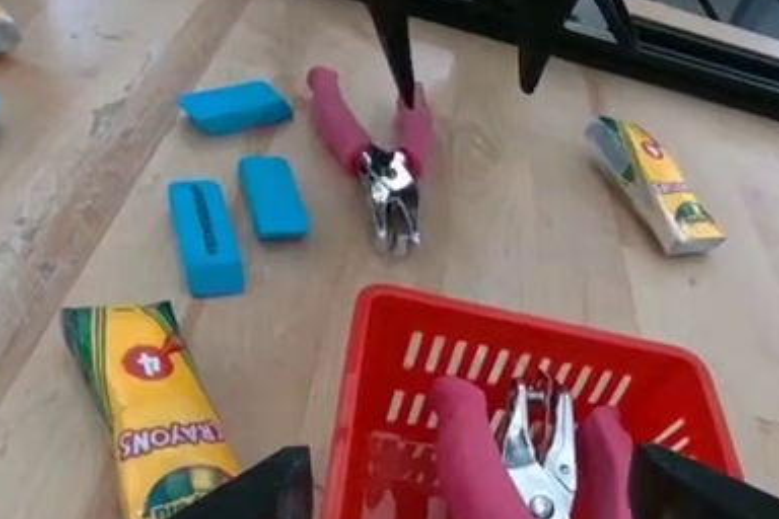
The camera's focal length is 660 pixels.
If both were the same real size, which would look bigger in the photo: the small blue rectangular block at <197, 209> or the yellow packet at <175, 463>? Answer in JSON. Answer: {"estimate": "the yellow packet"}
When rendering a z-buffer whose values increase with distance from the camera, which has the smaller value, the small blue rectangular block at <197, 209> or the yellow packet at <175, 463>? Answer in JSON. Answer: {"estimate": "the yellow packet"}
